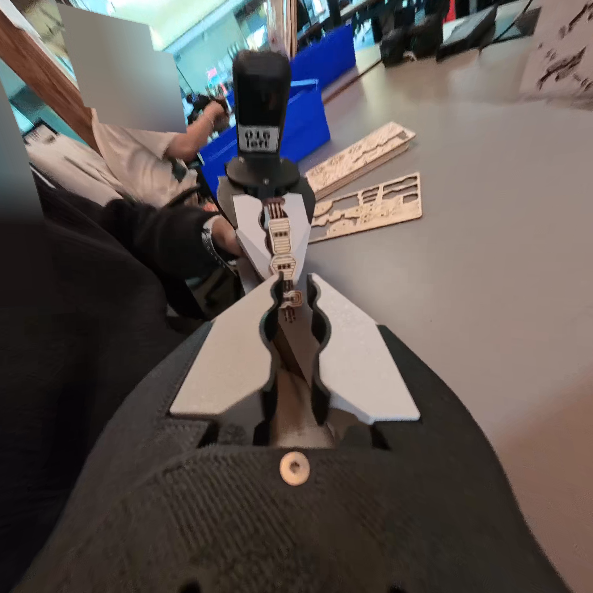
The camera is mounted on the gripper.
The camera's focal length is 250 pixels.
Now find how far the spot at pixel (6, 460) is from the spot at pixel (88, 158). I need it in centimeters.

138.9 centimeters.

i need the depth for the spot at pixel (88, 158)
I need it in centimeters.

109.2 centimeters.

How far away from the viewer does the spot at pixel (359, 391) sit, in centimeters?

6.9 centimeters.

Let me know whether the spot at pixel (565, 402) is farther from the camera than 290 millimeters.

No.

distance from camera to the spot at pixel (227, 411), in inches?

2.5 inches.

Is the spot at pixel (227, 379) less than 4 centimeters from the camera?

No.

